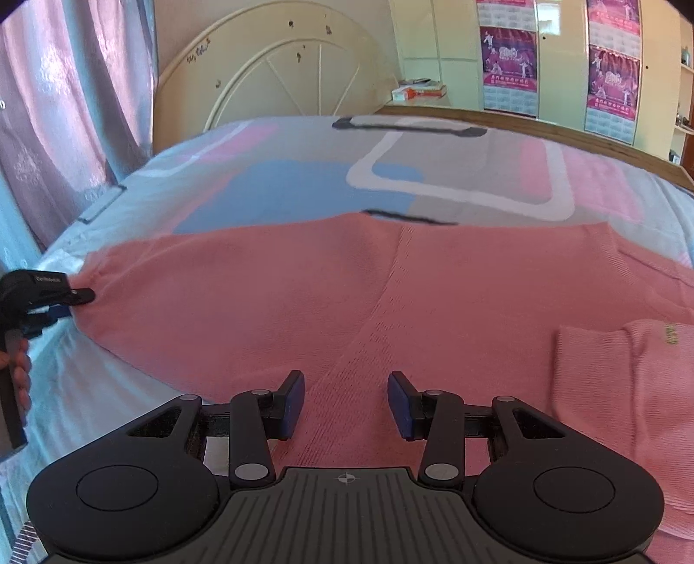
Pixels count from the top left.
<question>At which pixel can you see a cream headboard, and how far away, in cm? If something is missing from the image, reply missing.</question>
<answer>(282,78), 107.1 cm</answer>
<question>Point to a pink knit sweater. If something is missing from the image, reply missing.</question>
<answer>(347,282)</answer>
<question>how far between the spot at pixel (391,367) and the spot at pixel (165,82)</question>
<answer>Roughly 103.0 cm.</answer>
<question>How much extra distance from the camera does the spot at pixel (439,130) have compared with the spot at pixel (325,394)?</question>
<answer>I'd say 24.1 cm.</answer>
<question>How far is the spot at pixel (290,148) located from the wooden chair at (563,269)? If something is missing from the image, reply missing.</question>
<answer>missing</answer>
